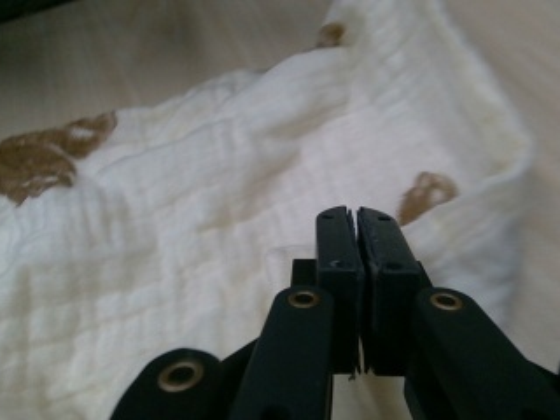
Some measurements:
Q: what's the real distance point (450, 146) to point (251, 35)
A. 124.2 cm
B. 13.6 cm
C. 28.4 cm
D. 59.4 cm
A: B. 13.6 cm
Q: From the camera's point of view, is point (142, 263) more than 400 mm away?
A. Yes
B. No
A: B. No
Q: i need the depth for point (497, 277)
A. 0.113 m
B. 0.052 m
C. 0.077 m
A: A. 0.113 m
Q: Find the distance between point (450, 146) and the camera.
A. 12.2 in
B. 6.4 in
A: B. 6.4 in
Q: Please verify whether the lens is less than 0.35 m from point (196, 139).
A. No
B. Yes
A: B. Yes
